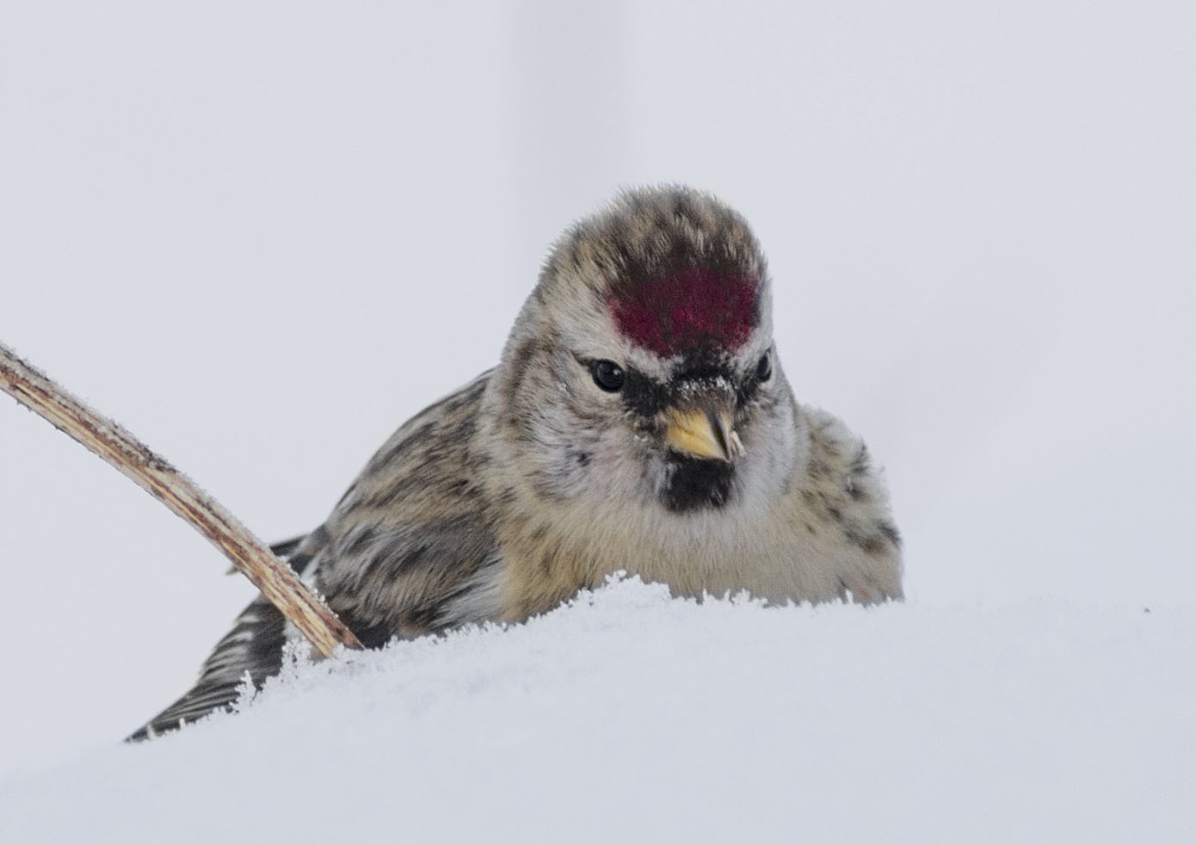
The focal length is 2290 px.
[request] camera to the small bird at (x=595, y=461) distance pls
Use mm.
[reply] 253mm
